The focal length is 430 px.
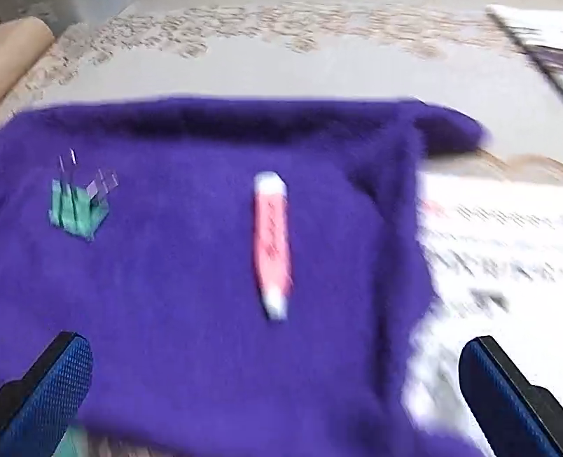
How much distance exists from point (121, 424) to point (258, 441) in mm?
61

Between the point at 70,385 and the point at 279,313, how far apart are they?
131mm

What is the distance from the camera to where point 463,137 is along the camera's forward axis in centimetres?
25.5

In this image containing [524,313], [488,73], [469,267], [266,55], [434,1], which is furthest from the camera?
[434,1]

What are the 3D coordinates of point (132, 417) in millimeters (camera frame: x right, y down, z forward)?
(-63, 82, 165)

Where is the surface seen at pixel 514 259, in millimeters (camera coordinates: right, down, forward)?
(132, 19, 220)

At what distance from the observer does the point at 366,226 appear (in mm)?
242

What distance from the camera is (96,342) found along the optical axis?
0.22 m

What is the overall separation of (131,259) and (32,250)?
3.38 inches

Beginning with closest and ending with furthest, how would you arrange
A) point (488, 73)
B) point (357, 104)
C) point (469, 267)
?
point (469, 267) → point (357, 104) → point (488, 73)

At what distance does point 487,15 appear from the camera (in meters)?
0.37

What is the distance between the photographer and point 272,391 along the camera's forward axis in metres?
0.20

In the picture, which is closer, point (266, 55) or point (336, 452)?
point (336, 452)

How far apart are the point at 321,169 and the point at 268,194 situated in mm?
42

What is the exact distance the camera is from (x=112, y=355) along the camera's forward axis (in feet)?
0.71

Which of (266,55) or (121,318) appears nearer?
(121,318)

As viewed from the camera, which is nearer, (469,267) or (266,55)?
(469,267)

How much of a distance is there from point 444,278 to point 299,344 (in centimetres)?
8.6

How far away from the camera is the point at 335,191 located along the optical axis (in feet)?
0.85

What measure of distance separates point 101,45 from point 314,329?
419mm

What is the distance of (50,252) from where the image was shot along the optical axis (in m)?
0.27

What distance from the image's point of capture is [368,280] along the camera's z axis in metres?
0.22

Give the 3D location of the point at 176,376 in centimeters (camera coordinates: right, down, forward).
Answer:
(-5.3, 7.6, 20.7)
